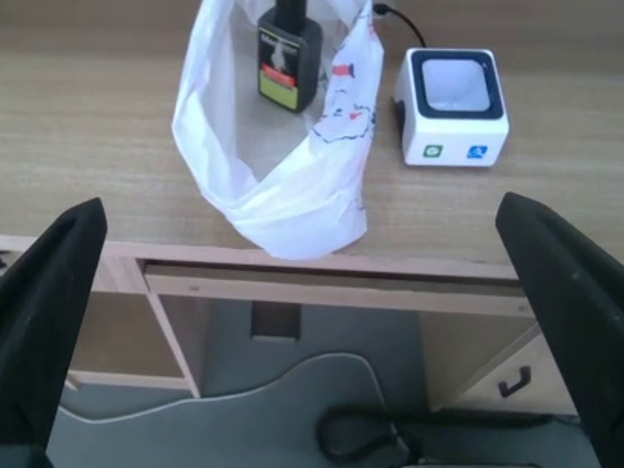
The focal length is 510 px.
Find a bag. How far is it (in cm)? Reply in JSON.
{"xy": [271, 188], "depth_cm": 39.1}
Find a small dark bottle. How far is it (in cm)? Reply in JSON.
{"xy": [291, 34], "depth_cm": 49.6}
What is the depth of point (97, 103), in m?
0.585
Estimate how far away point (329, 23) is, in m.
0.580
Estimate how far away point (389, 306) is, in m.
0.599
